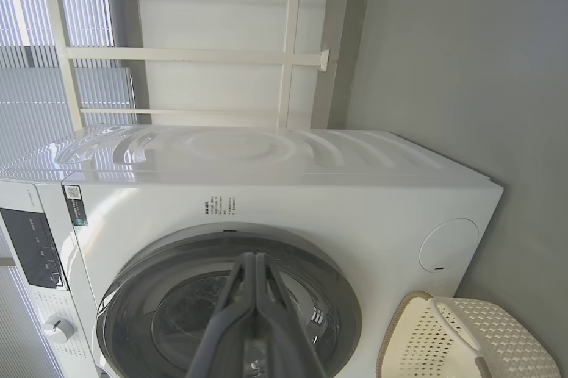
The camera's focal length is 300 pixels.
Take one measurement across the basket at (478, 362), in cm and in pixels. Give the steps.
True span ≈ 27.6 cm
Edge pixels: (376, 362), (554, 362)
Span in the image = 554 - 376 = 178 px
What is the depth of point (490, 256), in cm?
48.0
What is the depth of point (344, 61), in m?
0.899
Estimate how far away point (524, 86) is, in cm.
41.5
